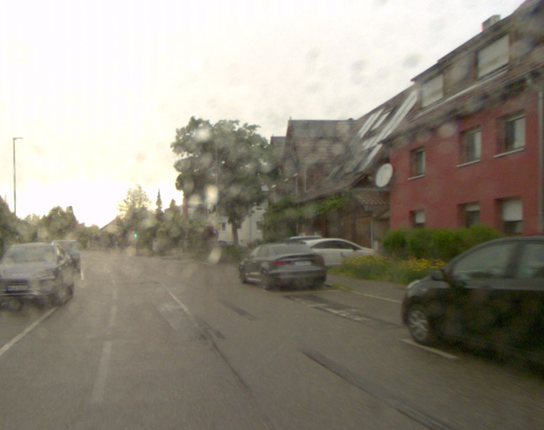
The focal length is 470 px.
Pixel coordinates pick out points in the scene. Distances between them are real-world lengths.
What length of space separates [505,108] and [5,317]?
14.9m

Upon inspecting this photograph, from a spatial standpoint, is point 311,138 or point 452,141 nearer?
point 452,141

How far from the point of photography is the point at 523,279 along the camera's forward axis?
19.1 feet

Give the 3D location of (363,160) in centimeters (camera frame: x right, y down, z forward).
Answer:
(432, -281, 2803)

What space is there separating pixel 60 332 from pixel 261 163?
29.4 meters

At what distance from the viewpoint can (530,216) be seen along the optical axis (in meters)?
15.1

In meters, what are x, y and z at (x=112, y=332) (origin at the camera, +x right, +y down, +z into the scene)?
(-2.99, 2.20, 8.32)

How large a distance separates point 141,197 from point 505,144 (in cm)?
6278

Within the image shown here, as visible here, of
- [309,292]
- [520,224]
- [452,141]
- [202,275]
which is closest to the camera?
[309,292]

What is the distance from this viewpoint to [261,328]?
9.18m

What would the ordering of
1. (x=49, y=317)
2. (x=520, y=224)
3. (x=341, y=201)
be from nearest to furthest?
(x=49, y=317), (x=520, y=224), (x=341, y=201)

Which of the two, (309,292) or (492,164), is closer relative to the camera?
(309,292)

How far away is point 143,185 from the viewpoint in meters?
74.0

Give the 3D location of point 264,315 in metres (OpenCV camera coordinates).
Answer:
(-0.27, 2.24, 10.71)

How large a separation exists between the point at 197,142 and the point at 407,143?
642 inches

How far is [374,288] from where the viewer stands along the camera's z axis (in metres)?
15.2

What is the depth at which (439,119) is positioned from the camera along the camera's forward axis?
18.4 metres

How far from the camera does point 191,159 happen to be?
35.1m

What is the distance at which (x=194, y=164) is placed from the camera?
33.8 meters

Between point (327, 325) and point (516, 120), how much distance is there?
973 centimetres

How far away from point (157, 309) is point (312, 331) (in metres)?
4.34

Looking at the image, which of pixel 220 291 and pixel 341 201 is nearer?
pixel 220 291

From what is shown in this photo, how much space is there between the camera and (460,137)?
18.1 meters
